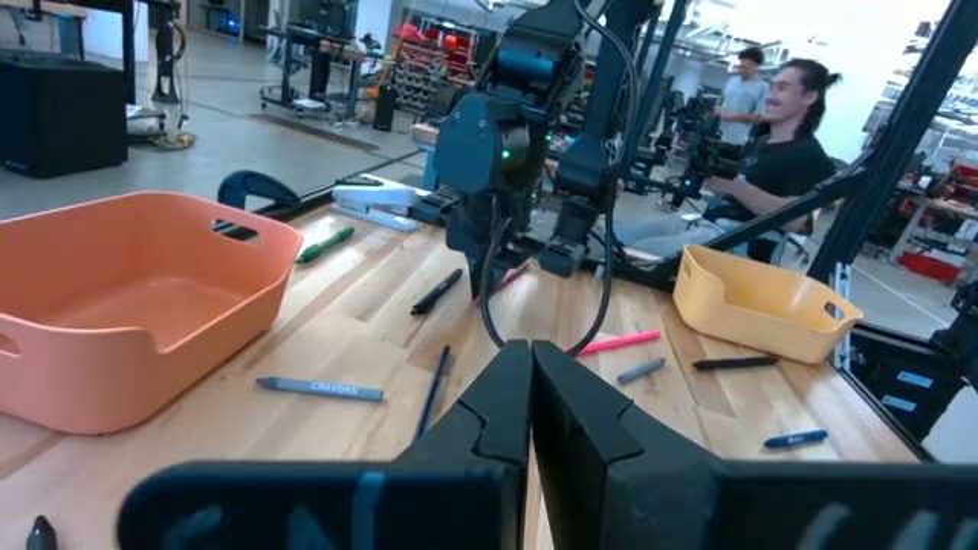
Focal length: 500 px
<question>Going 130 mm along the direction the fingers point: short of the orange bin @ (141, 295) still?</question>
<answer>yes</answer>
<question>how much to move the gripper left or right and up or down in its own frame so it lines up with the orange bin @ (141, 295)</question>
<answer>29.7 cm left, then 9.4 cm down</answer>
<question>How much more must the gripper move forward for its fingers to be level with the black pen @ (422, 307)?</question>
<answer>36.7 cm</answer>
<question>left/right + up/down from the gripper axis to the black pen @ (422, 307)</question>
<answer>8.2 cm left, then 14.4 cm down</answer>
